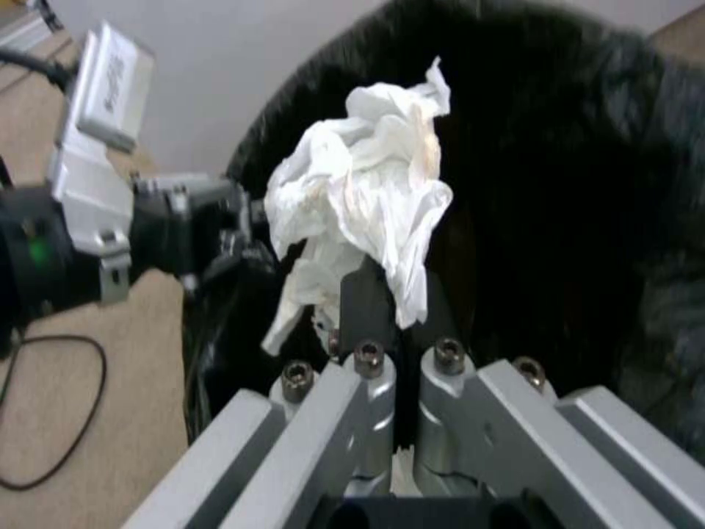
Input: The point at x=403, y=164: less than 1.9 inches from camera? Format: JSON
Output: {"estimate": false}
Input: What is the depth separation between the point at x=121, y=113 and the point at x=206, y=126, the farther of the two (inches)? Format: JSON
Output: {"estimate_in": 12}
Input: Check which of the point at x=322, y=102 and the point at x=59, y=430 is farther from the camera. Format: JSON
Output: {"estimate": "point at x=59, y=430"}
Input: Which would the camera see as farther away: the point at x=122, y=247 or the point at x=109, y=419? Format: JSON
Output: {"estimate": "point at x=109, y=419"}
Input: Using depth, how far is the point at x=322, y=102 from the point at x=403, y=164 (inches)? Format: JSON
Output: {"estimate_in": 4}
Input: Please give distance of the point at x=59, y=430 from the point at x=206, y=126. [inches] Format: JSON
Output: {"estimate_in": 19}
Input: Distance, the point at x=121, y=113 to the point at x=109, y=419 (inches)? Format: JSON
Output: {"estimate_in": 23}
